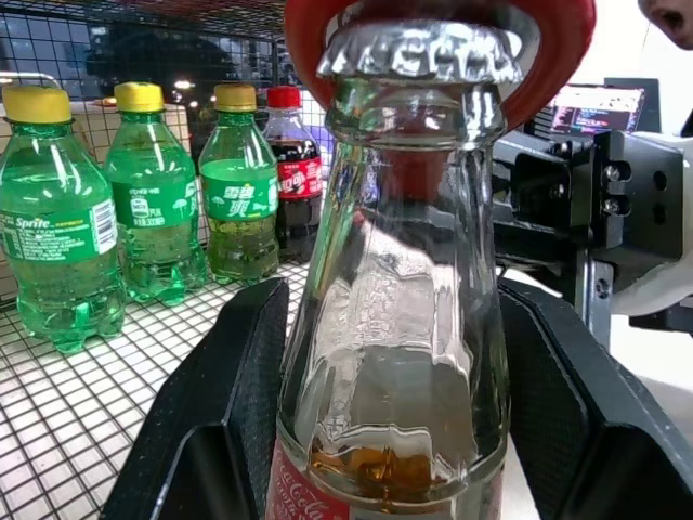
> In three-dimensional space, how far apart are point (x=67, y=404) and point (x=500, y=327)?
10.1 inches
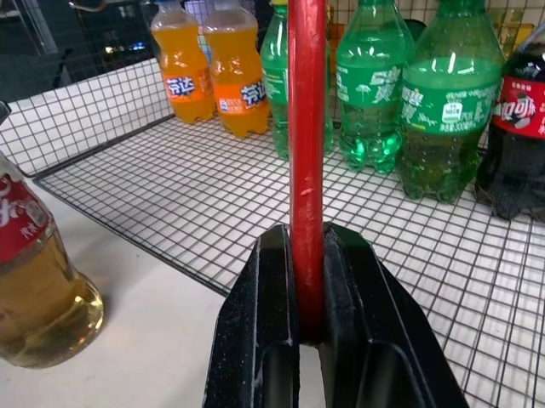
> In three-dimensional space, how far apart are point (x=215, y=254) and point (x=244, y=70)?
8.4 inches
